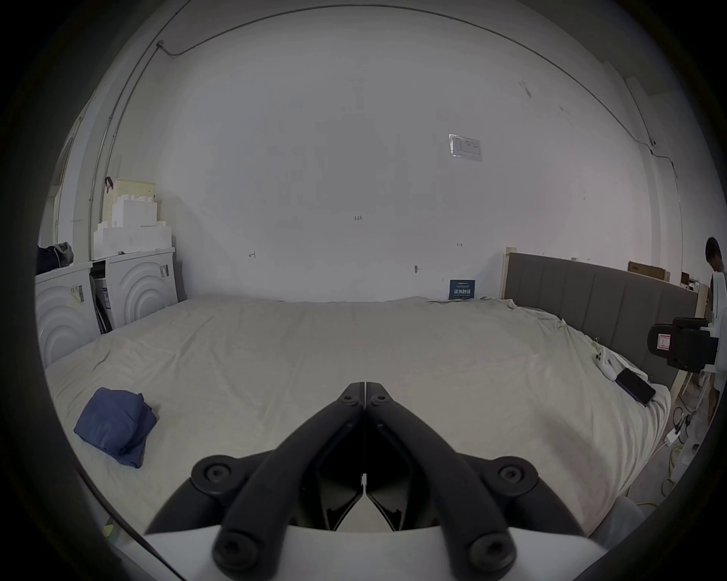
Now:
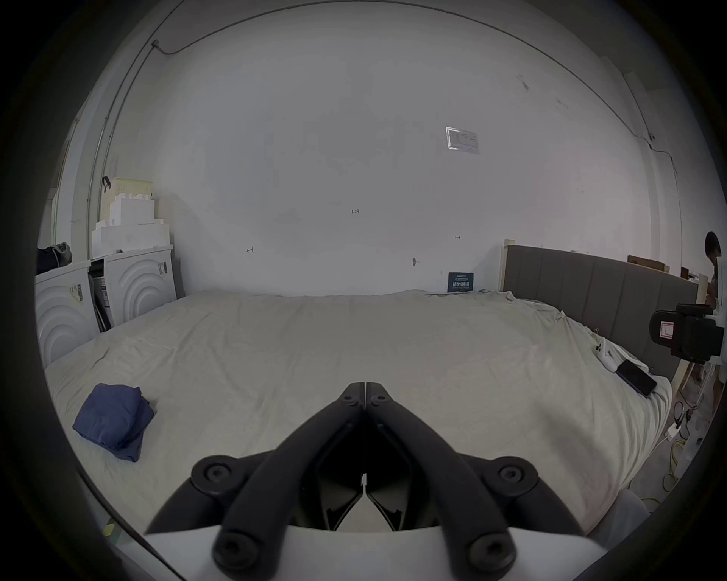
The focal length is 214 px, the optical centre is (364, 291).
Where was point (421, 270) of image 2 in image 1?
[422, 278]
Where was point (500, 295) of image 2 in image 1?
[501, 303]
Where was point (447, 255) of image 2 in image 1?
[448, 263]
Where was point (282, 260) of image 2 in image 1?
[284, 266]
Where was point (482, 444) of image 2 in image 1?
[483, 452]
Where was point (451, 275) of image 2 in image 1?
[453, 282]
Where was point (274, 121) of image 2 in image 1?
[278, 125]
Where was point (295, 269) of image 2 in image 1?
[297, 275]
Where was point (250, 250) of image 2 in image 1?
[252, 255]
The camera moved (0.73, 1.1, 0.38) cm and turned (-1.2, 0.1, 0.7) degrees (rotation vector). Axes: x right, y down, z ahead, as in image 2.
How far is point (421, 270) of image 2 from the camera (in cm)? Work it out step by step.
Match in image 1: (422, 278)
Lens distortion: small
With the camera's turn undone = (422, 278) rotated by (1.2, -0.1, -0.7) degrees = (421, 273)
Disparity in y = 273 - 270 = 3 px, too small to triangulate
Estimated depth ≈ 122.4 cm
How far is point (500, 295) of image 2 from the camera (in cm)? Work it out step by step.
Match in image 1: (501, 303)
Lens distortion: too large to triangulate
Estimated depth ≈ 102.2 cm
